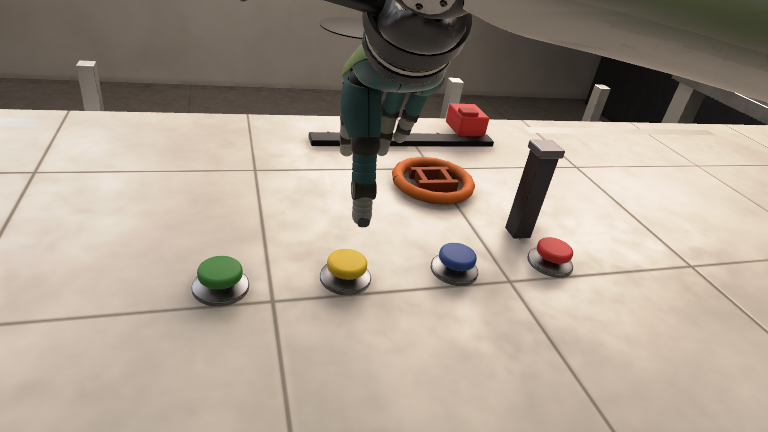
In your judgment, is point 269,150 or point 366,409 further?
point 269,150

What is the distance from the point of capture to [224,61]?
3.175m

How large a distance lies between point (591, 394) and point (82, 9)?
3275 millimetres

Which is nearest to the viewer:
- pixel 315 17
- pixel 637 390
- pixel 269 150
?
pixel 637 390

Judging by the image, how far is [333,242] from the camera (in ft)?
1.855

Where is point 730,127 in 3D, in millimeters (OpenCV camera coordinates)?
(743, -190, 1100)

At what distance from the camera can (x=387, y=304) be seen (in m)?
0.494

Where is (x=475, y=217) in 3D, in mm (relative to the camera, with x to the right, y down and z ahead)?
(116, 2, 650)

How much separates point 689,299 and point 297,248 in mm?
434

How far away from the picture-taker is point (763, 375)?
0.483 m

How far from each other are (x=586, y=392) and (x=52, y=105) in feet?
10.049

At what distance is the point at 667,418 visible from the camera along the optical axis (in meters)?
0.425

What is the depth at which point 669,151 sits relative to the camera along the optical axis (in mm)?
933

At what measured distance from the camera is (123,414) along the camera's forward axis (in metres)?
0.363

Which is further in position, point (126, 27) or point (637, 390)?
point (126, 27)

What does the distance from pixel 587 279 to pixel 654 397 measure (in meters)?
0.156

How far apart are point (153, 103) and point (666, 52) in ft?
10.081

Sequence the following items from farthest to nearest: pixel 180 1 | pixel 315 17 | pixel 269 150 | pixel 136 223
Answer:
pixel 315 17
pixel 180 1
pixel 269 150
pixel 136 223

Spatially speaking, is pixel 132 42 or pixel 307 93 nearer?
pixel 132 42

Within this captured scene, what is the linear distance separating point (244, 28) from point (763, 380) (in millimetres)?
3155

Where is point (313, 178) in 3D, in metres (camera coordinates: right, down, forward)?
(-0.093, -0.049, 0.677)

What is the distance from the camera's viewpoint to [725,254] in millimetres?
657

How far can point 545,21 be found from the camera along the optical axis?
24.3 centimetres
